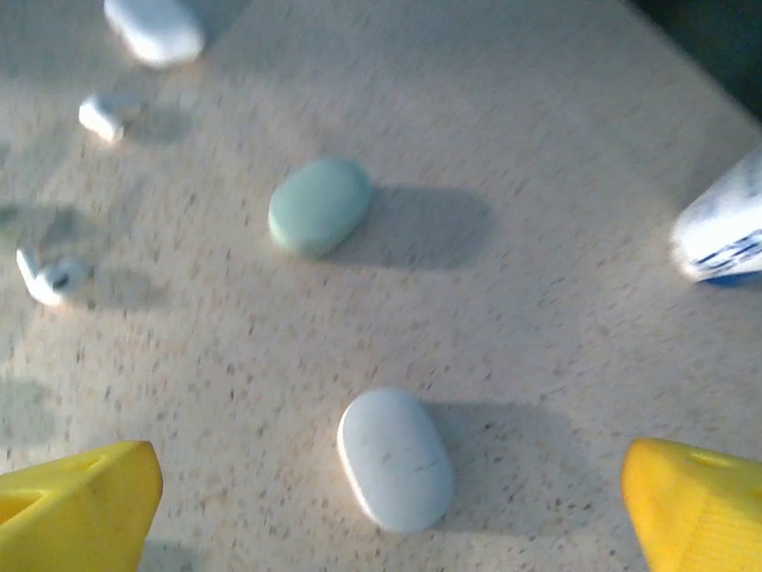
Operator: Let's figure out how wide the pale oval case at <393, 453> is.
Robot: Roughly 1.7 inches.
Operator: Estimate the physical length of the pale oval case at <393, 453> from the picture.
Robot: Roughly 2.3 inches.
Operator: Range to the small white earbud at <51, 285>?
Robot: Roughly 7.9 inches.
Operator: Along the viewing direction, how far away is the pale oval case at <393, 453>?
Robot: Roughly 7.6 inches.
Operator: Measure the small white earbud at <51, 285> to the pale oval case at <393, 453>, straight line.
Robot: Roughly 6.5 inches.
